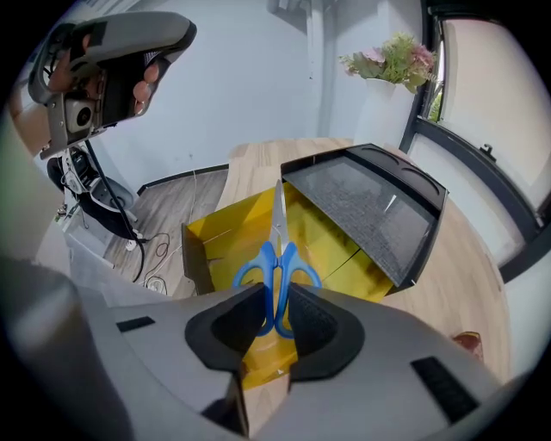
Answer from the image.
Of the two, the open yellow container at (216, 237) and the spot at (231, 277), which is closest to the camera? Reply in plain English. Between the spot at (231, 277) and the open yellow container at (216, 237), the nearer to the camera turns out to be the spot at (231, 277).
Give the depth of the spot at (269, 177) relative to the camera. Give it in mm. Reply in plain English. Measured from the camera, the spot at (269, 177) is 308 mm away.
Looking at this photo, what's the depth of the spot at (329, 275) in mm? Reply in plain English. The range from the camera to the spot at (329, 275) is 148 mm.
How far is the open yellow container at (216, 237) located from the spot at (329, 275) in mm? Reply in plain English. Straight-line distance, the open yellow container at (216, 237) to the spot at (329, 275): 174 mm.
Work out how far the spot at (283, 113) is from the camera's viewpoint. Give it in mm. Reply in plain English. In this image, the depth of the spot at (283, 113) is roughly 1246 mm.
